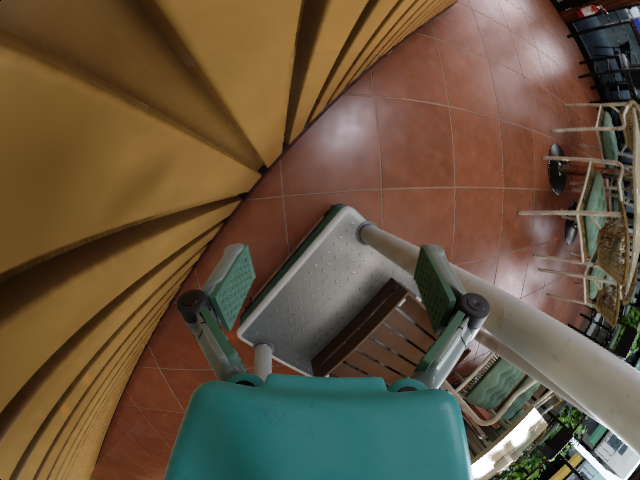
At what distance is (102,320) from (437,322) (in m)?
0.291

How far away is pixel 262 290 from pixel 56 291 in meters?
0.768

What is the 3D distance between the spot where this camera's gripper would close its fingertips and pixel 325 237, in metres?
0.574

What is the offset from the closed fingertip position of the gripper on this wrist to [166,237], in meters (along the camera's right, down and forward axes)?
(-0.184, -0.015, 0.102)

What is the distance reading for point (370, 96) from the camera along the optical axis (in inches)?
33.71

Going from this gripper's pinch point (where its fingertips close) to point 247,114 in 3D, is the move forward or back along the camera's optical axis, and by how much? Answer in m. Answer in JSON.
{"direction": "forward", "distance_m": 0.057}

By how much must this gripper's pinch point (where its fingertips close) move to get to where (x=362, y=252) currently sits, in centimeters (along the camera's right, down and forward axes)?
(12.4, 2.7, 60.4)

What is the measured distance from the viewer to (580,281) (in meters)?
1.609

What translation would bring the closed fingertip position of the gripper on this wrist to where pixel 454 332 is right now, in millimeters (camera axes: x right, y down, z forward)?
(41, 22, -61)

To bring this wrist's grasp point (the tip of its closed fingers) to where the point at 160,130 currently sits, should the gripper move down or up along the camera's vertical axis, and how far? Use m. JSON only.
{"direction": "up", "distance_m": 0.067}

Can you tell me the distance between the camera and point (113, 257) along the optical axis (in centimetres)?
13.0

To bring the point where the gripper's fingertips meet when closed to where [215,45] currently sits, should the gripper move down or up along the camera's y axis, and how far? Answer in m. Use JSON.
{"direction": "up", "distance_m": 0.098}

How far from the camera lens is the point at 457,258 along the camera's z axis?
1103 millimetres

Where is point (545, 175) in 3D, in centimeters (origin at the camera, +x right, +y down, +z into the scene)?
(159.8, -45.7, 112.8)

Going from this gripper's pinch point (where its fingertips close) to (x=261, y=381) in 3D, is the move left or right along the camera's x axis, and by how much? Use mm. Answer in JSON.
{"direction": "left", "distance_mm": 26}

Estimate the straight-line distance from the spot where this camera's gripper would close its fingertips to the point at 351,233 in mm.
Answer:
591

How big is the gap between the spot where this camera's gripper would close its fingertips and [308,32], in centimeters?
19.8

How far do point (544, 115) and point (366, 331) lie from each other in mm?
1934

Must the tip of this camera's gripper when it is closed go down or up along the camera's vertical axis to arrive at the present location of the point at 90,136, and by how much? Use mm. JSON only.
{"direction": "up", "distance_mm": 48}

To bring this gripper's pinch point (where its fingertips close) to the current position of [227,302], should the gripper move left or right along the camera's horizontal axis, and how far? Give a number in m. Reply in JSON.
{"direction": "left", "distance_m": 0.052}
